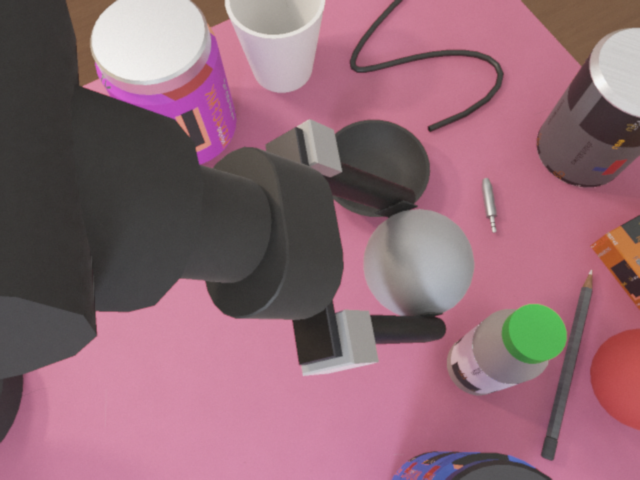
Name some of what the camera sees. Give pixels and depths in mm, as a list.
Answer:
- jar (167, 67): 364 mm
- can (596, 116): 381 mm

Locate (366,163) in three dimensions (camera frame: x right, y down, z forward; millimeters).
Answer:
(39, -64, 463)

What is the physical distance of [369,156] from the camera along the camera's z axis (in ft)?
1.53

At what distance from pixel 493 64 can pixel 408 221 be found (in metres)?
0.25

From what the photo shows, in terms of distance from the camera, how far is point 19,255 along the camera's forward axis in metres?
0.11

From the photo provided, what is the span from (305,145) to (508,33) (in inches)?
13.54

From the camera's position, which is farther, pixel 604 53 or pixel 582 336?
pixel 582 336

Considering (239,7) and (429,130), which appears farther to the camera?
(429,130)

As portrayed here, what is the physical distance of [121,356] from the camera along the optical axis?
412mm

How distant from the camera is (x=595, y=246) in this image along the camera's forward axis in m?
0.43

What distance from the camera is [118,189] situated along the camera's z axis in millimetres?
148

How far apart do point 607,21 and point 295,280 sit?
137.1 centimetres

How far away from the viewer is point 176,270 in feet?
0.55

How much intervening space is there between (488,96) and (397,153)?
0.330 ft

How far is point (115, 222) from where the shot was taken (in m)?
0.15

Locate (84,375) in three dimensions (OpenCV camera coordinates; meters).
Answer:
(-0.174, 0.100, 0.407)

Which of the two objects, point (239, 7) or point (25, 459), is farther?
point (239, 7)

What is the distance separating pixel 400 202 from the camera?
0.33 m
